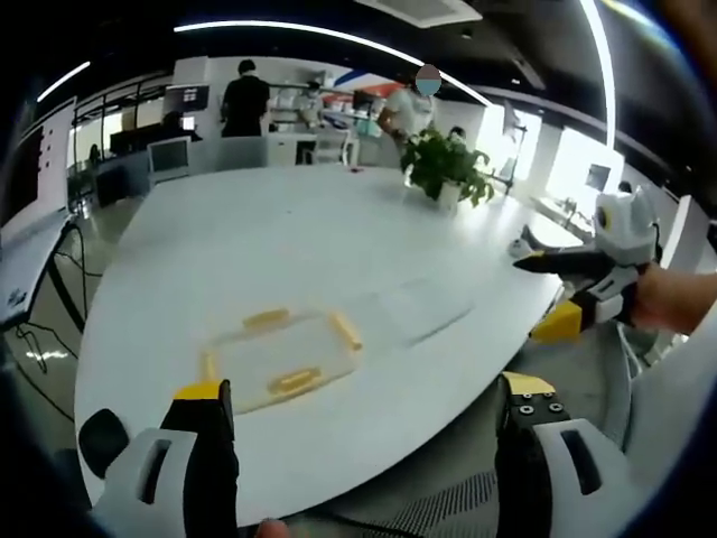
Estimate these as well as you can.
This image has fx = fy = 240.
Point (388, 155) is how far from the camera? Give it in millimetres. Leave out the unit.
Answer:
1696
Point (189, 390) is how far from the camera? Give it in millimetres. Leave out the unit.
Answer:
74
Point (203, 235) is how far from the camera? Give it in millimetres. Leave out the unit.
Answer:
450
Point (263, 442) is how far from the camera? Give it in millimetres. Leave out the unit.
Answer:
176
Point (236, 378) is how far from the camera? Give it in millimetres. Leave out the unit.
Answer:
226
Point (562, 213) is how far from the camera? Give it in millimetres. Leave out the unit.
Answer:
2701
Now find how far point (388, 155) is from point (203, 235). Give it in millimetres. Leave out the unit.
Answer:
1585
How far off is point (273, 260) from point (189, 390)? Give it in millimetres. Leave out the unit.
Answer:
369
